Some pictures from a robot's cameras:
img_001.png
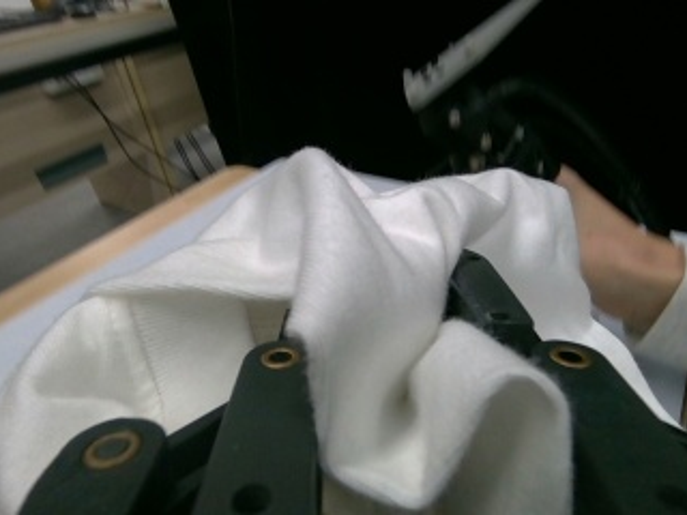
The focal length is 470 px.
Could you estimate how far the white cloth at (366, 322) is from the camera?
82 millimeters
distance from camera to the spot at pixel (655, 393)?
277 millimeters
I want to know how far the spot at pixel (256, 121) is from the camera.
1415 millimeters
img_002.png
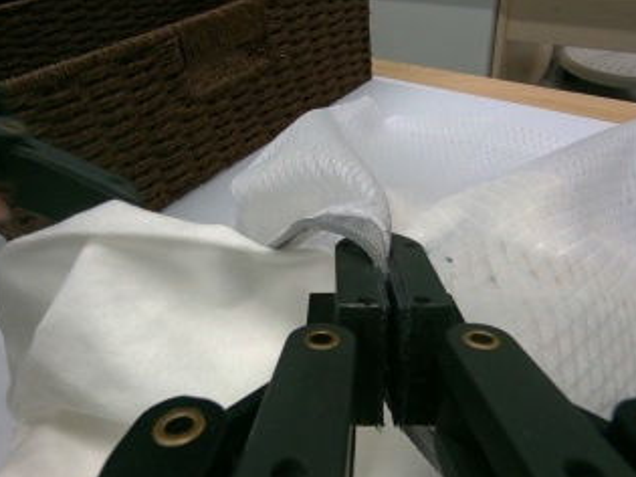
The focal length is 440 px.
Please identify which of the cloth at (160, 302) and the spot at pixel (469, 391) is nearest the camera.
the spot at pixel (469, 391)
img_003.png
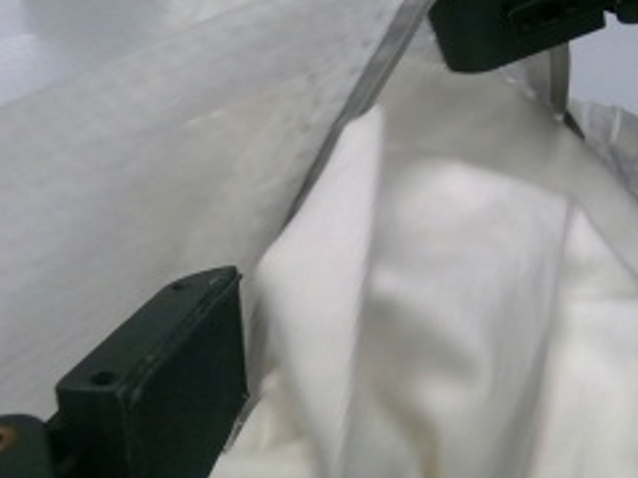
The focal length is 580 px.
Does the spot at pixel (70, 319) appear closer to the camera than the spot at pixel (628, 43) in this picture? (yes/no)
yes
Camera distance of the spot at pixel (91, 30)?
363 millimeters
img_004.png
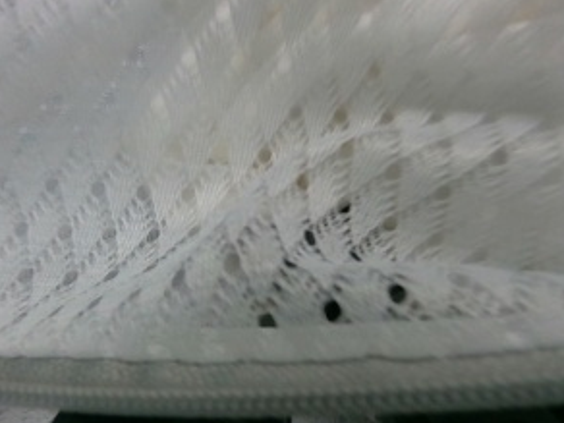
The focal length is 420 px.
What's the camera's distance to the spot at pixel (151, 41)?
141 millimeters
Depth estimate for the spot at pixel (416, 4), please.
112 millimeters
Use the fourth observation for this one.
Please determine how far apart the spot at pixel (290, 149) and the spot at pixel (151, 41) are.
67 millimeters
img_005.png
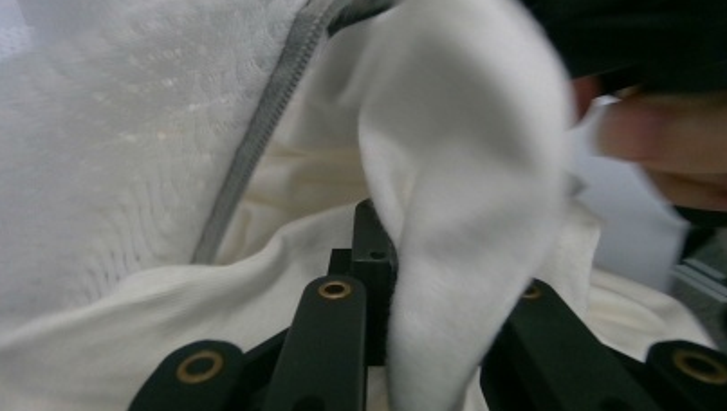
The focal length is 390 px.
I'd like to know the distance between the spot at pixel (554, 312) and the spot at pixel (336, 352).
38 millimeters
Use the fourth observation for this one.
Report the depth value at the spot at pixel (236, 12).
128 millimeters
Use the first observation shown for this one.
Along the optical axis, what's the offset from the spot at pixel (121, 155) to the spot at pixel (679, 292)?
-1332 millimeters
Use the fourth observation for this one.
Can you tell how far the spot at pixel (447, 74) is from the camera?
112 millimeters
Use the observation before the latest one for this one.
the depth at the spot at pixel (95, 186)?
137 millimeters
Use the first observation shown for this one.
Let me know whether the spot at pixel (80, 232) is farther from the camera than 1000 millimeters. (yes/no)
yes
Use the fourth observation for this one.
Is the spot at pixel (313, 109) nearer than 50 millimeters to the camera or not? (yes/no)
no
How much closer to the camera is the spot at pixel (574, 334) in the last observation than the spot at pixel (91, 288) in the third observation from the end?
182 millimeters
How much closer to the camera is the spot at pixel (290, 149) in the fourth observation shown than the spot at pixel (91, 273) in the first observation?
346 millimeters
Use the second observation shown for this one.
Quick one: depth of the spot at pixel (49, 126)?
268 millimeters
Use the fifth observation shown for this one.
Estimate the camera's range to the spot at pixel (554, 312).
67 millimeters
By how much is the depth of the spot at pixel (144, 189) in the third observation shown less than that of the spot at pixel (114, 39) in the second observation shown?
238 millimeters
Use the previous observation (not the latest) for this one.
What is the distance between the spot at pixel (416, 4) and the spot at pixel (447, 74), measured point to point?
20 millimeters
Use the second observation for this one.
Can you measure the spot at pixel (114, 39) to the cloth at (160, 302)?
503 millimeters
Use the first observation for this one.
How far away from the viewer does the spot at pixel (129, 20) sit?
1341 millimeters
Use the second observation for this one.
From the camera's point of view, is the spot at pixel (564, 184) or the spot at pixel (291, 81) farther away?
the spot at pixel (291, 81)
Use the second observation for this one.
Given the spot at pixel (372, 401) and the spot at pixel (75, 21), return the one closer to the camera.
the spot at pixel (372, 401)
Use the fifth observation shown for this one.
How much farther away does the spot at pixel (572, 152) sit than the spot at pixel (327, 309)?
191 millimeters
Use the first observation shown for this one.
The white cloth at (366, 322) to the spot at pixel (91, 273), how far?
456 millimeters
